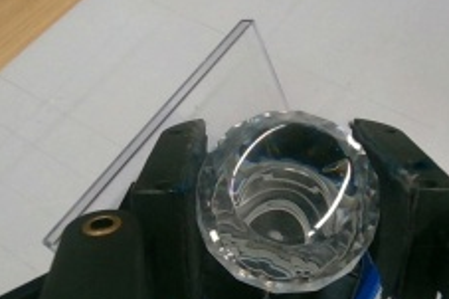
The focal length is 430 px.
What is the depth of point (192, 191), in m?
0.088
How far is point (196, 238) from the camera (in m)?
0.090
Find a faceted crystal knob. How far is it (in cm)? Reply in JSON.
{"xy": [287, 193], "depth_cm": 9.8}
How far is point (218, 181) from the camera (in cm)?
9.6
